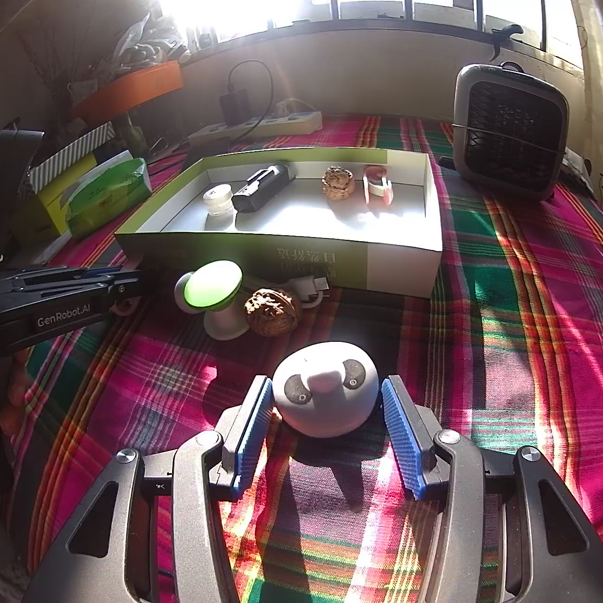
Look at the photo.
From the lens, the white cap seen at column 216, row 200 is about 9.0 in away.
To grasp the grey panda-faced toy seen at column 325, row 386, the gripper must open about 1.7 in.
For the walnut seen at column 273, row 311, the width is 1.1 in.
